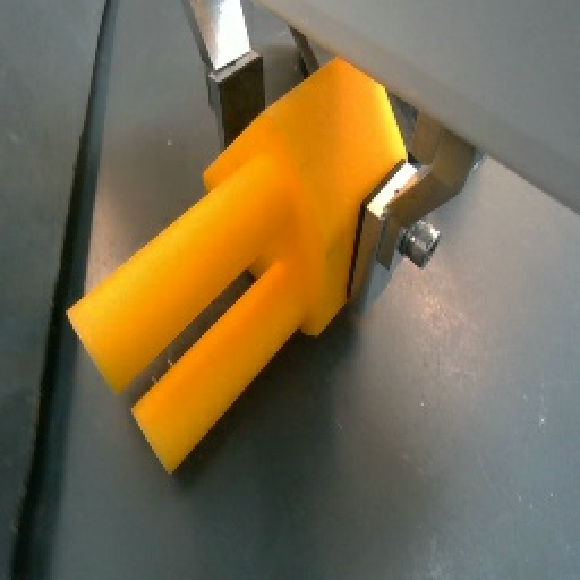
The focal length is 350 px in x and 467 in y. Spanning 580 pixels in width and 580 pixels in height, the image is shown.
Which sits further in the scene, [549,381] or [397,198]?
[549,381]

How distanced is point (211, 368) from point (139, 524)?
0.139 feet

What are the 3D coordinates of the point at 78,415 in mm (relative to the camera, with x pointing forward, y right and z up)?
(123, -72, -33)

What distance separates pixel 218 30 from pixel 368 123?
0.066 m

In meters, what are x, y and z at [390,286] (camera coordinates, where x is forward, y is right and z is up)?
(0.156, 0.047, 0.001)

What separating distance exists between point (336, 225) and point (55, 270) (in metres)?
0.111

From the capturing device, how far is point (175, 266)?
3.80 inches

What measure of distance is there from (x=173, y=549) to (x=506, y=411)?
121 mm

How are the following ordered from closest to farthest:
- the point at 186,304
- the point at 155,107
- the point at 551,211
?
the point at 186,304 < the point at 551,211 < the point at 155,107

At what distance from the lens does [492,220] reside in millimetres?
180

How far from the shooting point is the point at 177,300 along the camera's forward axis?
97 millimetres

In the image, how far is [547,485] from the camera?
0.117 metres

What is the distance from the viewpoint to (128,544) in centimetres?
10.5

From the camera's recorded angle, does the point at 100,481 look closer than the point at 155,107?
Yes

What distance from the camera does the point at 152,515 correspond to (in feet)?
0.357

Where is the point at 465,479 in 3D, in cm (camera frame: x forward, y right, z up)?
(11.8, 6.1, -4.8)

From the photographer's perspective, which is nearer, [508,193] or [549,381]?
[549,381]

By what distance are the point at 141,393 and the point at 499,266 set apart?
16.1 centimetres

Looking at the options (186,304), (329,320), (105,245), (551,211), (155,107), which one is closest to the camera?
(186,304)

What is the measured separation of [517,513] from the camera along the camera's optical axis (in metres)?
0.113

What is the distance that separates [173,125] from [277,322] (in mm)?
137

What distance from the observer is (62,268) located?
0.147m

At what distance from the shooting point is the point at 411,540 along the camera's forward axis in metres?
0.108
